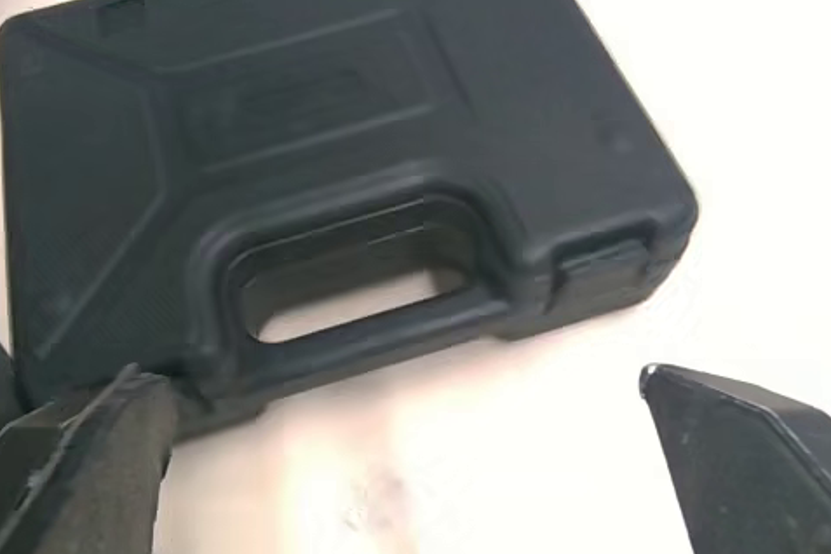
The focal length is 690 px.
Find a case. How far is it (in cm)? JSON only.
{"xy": [331, 194], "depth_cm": 21.8}
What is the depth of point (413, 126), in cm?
22.6
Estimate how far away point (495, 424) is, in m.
0.25
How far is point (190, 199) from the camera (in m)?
0.22
